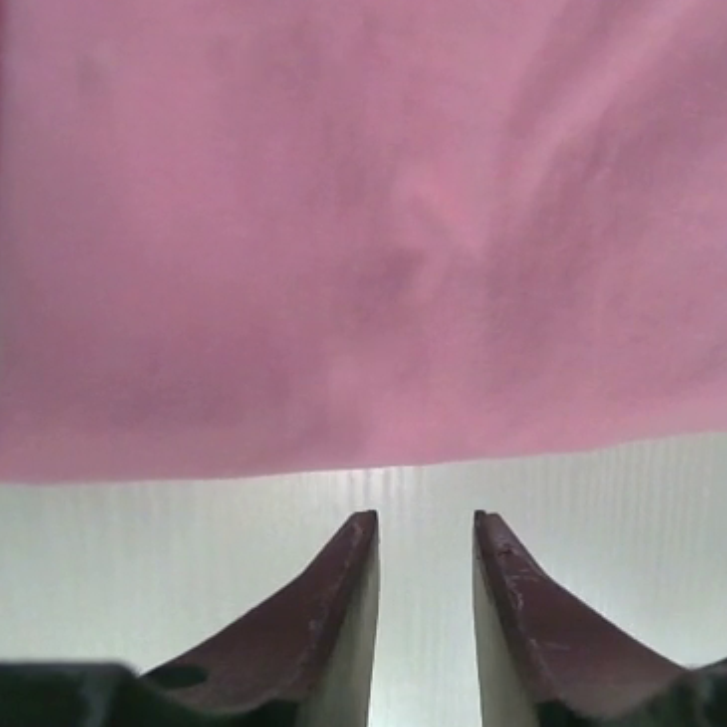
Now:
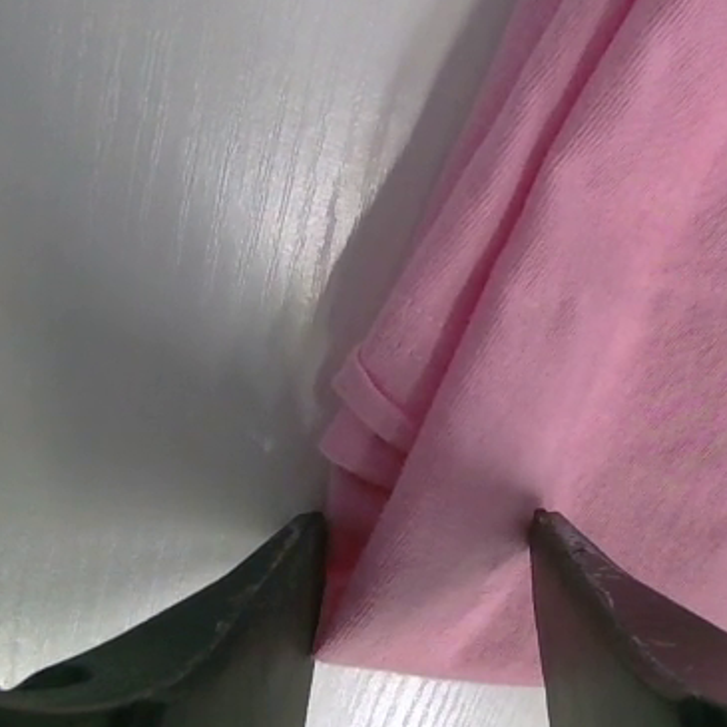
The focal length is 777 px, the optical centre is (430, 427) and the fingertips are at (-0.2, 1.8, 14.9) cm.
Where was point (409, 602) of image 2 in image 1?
[41, 398]
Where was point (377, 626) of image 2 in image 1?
[25, 429]
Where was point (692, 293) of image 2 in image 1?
[249, 30]
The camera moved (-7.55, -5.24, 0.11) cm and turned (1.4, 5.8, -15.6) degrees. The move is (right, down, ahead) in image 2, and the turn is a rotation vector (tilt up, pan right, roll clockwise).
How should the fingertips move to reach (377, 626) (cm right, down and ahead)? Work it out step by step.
Same point in image 1: (25, 429)
Lens distortion: small
Without the rotation = (25, 429) rotated by (-1.4, -5.8, 15.6) degrees = (-66, 322)
Parallax in x = -66 − 377 = -443 px
Pixels from centre = -66 − 430 = -496 px
Depth = (focal length × move right − pixels from centre × move ahead) / parallax = (777 × (-7.55) − (-496) × 0.11) / (-443) = (-5866.35 − (-54.56)) / (-443) = -5811.79 / (-443) = 13.1 cm
Right of the camera = (x − centre x) × depth / focal length = (377 − 430) × 13.1 / 777 = -0.9 cm
Down from the camera = (y − centre y) × depth / focal length = (626 − 427) × 13.1 / 777 = 3.4 cm
Offset = (right, down, depth) − fingertips = (-0.9, 3.4, 13.1) − (-0.2, 1.8, 14.9) = (-0.7, 1.6, -1.8) cm
Between the fingers? yes
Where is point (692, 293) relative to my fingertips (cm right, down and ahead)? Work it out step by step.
Same point in image 1: (249, 30)
Lens distortion: small
Without the rotation = (249, 30) rotated by (-1.4, -5.8, 15.6) degrees = (281, 0)
Parallax in x = 281 − 692 = -411 px
Pixels from centre = 281 − 430 = -149 px
Depth = (focal length × move right − pixels from centre × move ahead) / parallax = (777 × (-7.55) − (-149) × 0.11) / (-411) = (-5866.35 − (-16.39)) / (-411) = -5849.96 / (-411) = 14.2 cm
Right of the camera = (x − centre x) × depth / focal length = (692 − 430) × 14.2 / 777 = 4.8 cm
Down from the camera = (y − centre y) × depth / focal length = (293 − 427) × 14.2 / 777 = -2.4 cm
Offset = (right, down, depth) − fingertips = (4.8, -2.4, 14.2) − (-0.2, 1.8, 14.9) = (5.0, -4.2, -0.7) cm
Between the fingers? no
